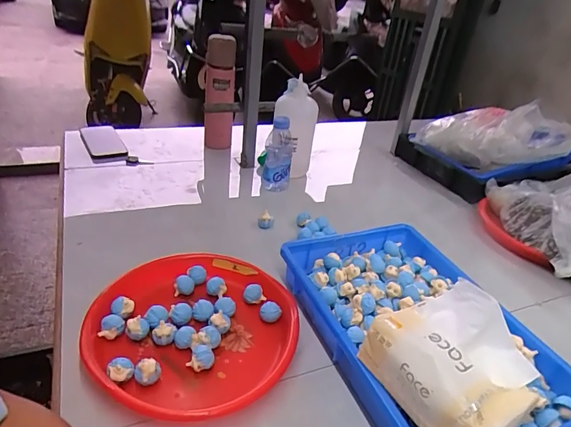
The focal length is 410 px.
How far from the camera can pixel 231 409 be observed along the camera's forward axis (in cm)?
42.5

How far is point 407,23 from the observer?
7.232ft

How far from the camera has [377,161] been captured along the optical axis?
1.133 m

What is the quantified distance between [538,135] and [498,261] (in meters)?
0.472

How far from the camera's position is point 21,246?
167.5 centimetres

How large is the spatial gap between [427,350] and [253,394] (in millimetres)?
186

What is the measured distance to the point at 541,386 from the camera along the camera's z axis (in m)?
0.488

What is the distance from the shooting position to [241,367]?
495 mm

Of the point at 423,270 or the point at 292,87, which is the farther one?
the point at 292,87

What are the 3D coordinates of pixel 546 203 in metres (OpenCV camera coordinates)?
(0.457, -0.018, 0.726)

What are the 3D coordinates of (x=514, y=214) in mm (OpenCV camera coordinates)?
(433, 3, 784)

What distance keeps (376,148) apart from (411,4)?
1.689 m

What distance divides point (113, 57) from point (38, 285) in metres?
1.208

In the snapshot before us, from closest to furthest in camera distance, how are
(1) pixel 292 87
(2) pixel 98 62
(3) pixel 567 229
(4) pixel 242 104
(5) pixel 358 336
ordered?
(5) pixel 358 336, (3) pixel 567 229, (1) pixel 292 87, (4) pixel 242 104, (2) pixel 98 62

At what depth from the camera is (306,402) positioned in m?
0.473

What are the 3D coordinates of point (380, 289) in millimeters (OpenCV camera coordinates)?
(127, 102, 553)

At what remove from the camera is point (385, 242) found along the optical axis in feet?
2.241

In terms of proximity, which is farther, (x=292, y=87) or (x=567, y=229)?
(x=292, y=87)

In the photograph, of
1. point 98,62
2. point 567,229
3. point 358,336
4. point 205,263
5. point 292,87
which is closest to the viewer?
point 358,336

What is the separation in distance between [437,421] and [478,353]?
0.083 m

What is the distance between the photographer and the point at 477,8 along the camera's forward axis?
209.7 centimetres

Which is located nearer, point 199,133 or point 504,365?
point 504,365

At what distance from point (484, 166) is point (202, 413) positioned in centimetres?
79.8
